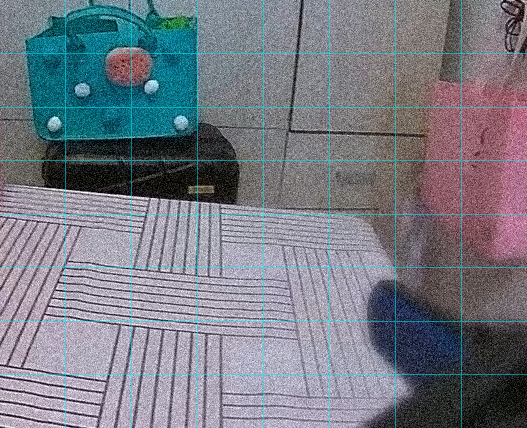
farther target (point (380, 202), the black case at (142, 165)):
Point (380, 202).
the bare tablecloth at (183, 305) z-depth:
44.1 cm.
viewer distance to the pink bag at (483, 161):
99.5 cm.
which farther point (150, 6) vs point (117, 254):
Point (150, 6).
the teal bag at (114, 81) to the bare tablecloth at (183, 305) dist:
64.0 cm.
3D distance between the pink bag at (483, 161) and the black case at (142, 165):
60.0 cm.
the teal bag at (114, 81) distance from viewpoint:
97.6 cm.
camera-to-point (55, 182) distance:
100.9 cm.
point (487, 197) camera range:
95.6 cm.
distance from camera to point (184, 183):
106.2 cm.
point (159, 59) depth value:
100.3 cm.
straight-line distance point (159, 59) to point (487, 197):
61.1 cm.
